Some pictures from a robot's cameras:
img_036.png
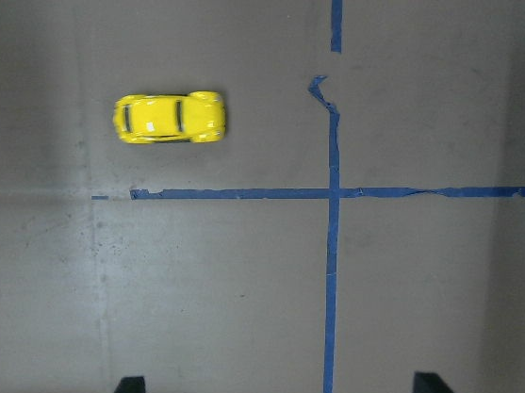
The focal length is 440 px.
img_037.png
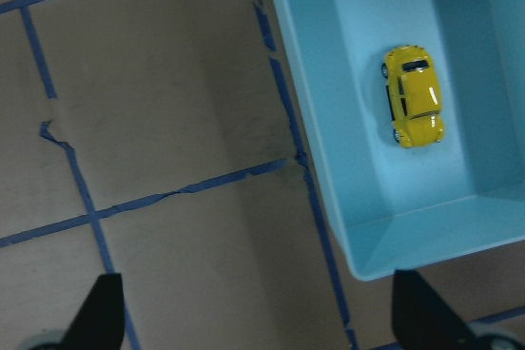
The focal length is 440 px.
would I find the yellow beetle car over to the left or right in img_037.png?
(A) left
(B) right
(B) right
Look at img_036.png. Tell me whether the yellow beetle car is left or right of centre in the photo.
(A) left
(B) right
(A) left
